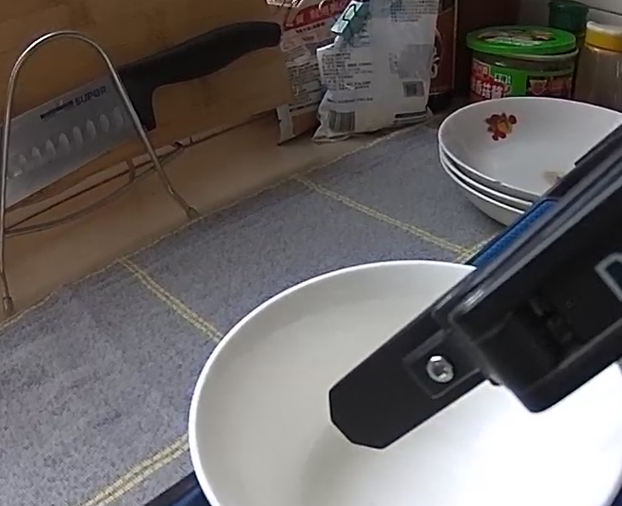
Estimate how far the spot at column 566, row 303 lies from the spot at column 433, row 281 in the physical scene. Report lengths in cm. Approximately 10.8 cm
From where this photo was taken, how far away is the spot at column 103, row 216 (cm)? Approximately 45.6 cm
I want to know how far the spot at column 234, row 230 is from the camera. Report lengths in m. Approximately 0.423 m
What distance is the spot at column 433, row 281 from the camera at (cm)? Approximately 18.5 cm
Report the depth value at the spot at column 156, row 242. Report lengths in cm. Approximately 41.6 cm
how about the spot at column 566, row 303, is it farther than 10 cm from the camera No
